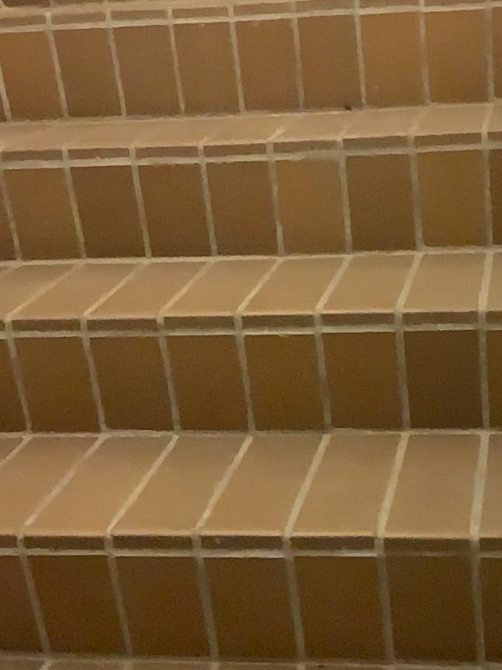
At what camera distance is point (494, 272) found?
169 centimetres

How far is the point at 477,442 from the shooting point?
5.23 feet

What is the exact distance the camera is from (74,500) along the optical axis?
155 centimetres

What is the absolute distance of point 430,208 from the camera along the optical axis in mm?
1817

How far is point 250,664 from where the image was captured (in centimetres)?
148

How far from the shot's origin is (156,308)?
170 cm

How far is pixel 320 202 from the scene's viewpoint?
1860 millimetres

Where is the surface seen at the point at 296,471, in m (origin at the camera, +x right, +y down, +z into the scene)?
(0.06, 0.17, 1.57)

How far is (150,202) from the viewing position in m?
1.91

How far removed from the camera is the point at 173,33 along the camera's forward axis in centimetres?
213
